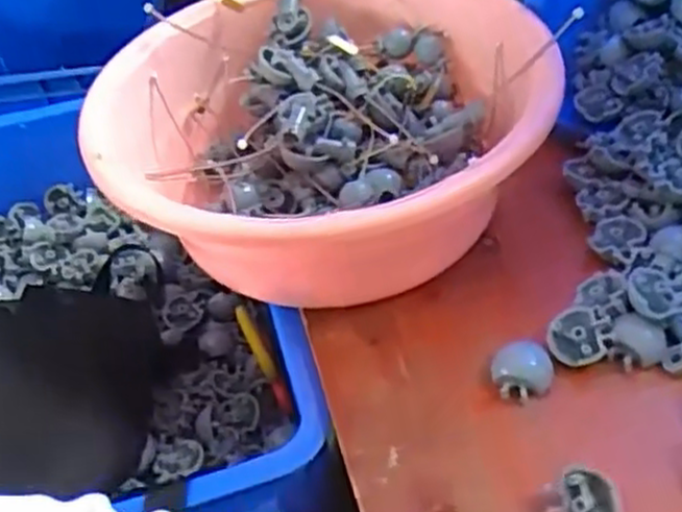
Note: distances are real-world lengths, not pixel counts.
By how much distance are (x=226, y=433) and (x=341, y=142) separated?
0.819 feet

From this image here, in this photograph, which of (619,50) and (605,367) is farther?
(619,50)

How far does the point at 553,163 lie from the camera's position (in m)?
0.653

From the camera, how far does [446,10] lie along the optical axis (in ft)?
2.284

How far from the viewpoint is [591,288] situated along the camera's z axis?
0.526 meters

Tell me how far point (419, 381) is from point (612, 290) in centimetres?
13.6

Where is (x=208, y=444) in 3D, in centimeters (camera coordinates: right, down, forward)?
(-10.5, 15.0, 64.8)

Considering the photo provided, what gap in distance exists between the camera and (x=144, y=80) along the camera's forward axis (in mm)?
666

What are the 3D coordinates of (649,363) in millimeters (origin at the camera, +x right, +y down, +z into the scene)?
(188, 66, 491)

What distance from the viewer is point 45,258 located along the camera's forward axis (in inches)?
34.59

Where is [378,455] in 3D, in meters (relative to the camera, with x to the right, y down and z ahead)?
(0.022, 0.116, 0.473)

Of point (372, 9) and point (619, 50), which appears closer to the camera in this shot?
point (619, 50)

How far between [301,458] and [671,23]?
452 mm

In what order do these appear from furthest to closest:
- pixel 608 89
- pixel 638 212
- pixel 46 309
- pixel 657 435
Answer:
1. pixel 46 309
2. pixel 608 89
3. pixel 638 212
4. pixel 657 435

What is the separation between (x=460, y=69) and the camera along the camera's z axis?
700 mm

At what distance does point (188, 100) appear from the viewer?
684mm

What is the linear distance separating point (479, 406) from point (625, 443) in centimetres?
8.5

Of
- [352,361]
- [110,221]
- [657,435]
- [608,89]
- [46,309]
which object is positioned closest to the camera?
[657,435]

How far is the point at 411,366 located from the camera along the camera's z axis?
20.39 inches

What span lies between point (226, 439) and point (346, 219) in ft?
0.915

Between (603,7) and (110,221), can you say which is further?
(110,221)

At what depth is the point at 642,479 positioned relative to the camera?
449mm

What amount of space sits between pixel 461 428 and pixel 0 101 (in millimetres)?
1303
